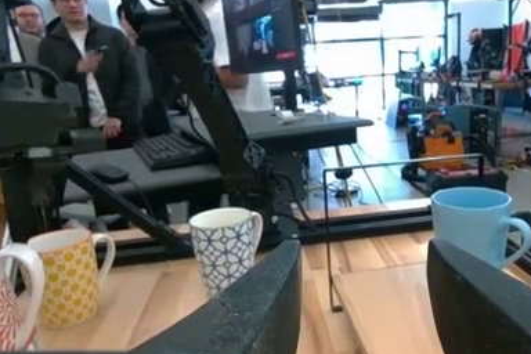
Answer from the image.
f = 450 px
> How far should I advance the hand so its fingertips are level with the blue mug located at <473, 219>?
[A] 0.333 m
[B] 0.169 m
A
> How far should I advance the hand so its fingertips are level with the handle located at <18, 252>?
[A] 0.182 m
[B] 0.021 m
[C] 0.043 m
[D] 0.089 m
A
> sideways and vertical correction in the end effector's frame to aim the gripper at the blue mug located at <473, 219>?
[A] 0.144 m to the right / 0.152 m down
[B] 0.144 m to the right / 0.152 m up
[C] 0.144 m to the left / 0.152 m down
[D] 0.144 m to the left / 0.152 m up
A
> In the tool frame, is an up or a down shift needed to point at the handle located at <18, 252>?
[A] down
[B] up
A
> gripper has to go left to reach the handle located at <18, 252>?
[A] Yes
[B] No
A
